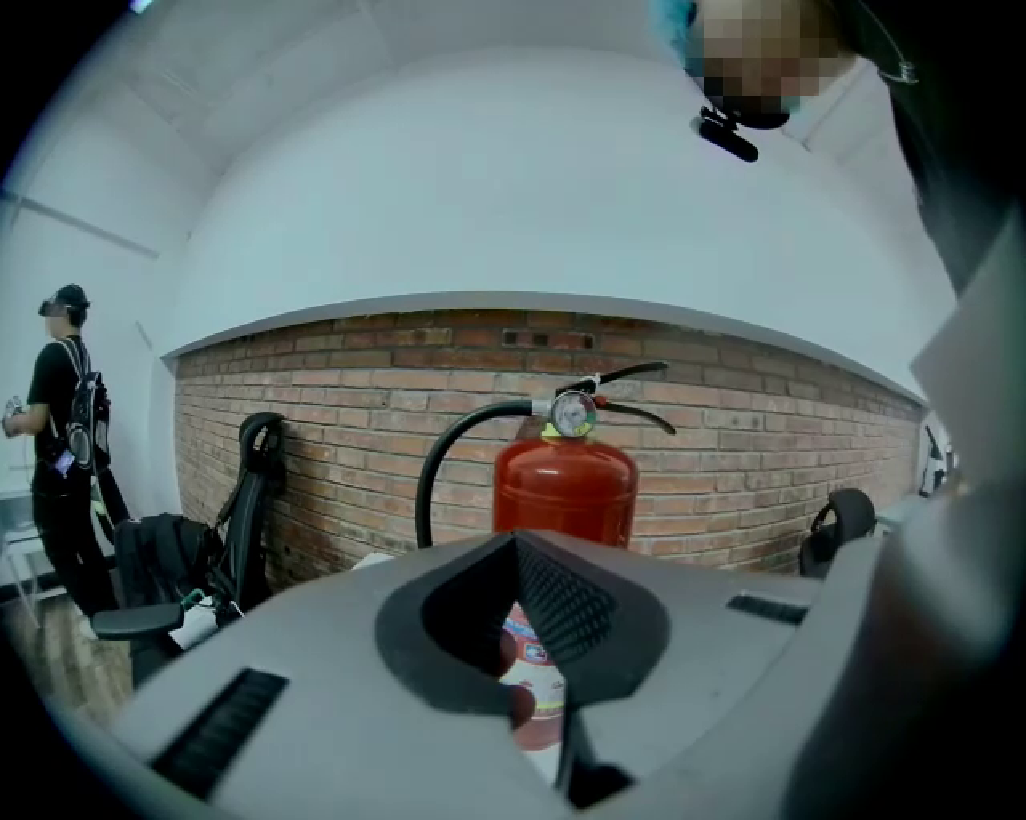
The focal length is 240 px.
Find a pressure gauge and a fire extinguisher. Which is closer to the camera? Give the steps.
Pressure gauge: at (574, 414), depth ≈ 18.6 cm
Fire extinguisher: at (568, 482), depth ≈ 16.3 cm
Depths: 16.3 < 18.6
Closer: fire extinguisher
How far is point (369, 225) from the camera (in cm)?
47.9
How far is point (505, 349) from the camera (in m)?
0.60
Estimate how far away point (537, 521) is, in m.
0.17
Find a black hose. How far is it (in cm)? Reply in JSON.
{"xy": [507, 409], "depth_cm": 21.2}
